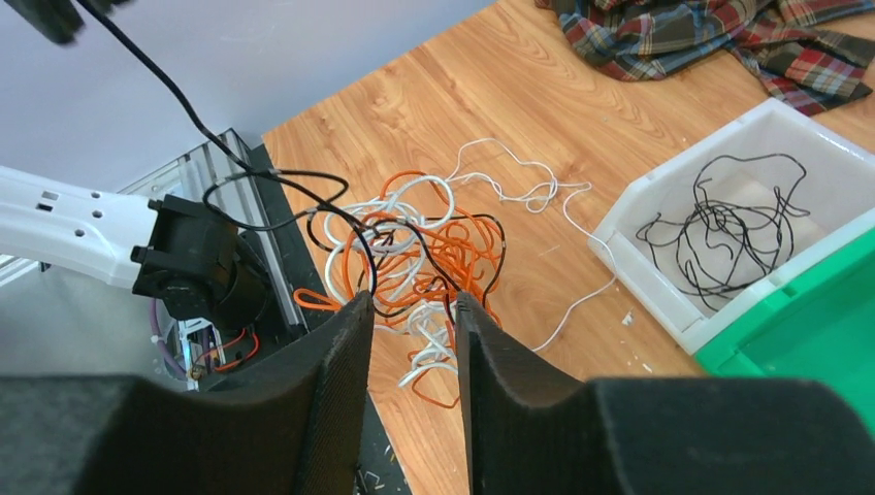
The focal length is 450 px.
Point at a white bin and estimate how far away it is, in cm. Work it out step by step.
Pixel: (773, 129)
Opposite edges: (695, 144), (790, 279)
Apparent size = sqrt((790 - 695)^2 + (279 - 144)^2) = 165 px
True size ≈ 12.3 cm
Distance = focal length * true size / apparent size = 450 * 12.3 / 165 = 33.5 cm
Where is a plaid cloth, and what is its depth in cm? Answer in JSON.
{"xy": [639, 38], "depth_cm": 49.6}
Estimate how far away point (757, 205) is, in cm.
38.6
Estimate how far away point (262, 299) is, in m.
0.45
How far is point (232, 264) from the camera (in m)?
0.41
